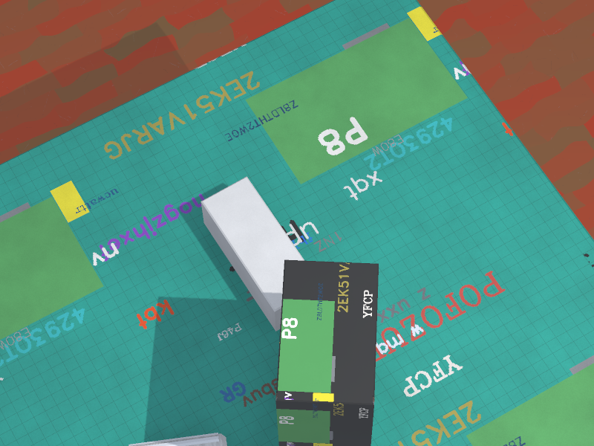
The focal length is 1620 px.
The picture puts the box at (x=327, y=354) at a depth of 100.9 cm.
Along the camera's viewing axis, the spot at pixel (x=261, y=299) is 118.2 cm out.
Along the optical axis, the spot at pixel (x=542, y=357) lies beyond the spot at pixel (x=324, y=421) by 16.0 cm.
